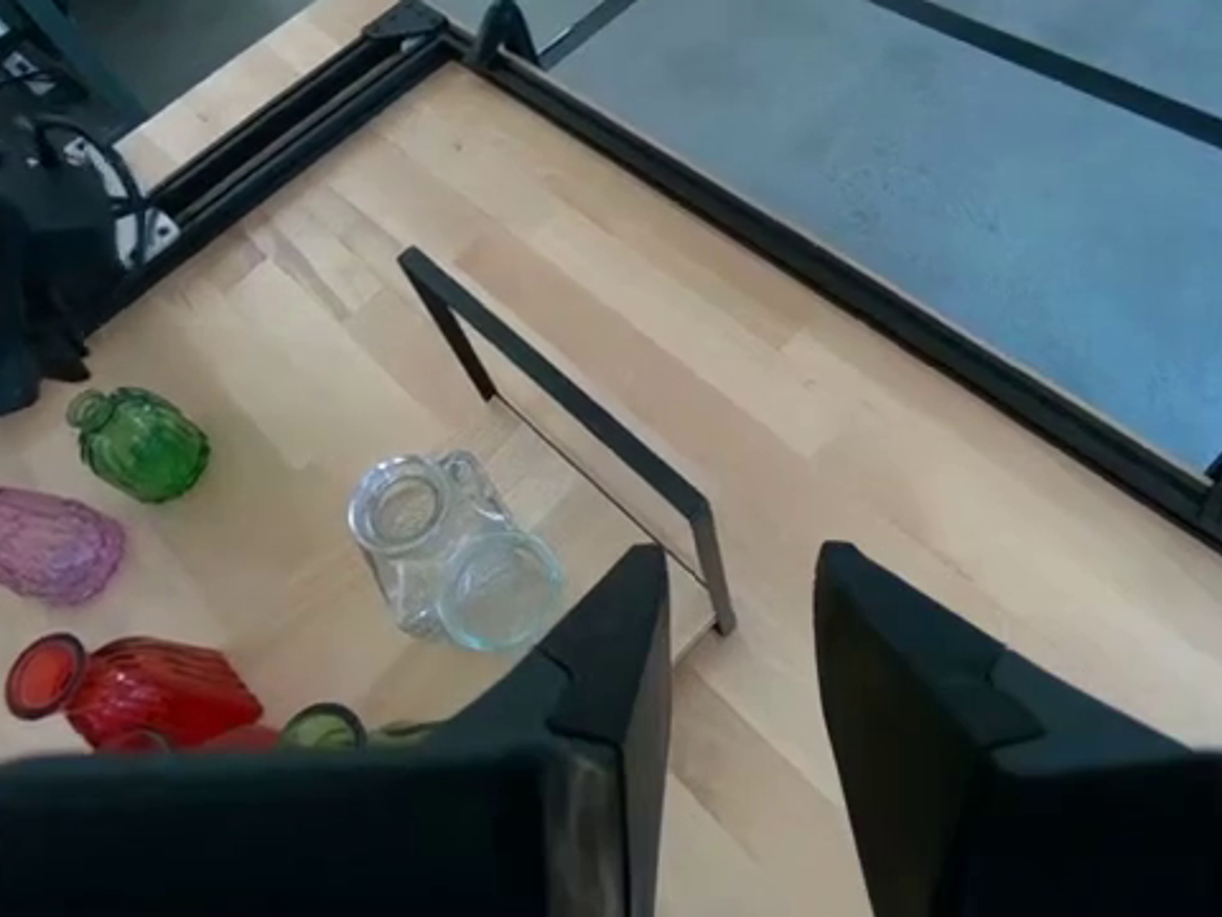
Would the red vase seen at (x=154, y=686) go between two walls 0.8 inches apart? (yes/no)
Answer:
no
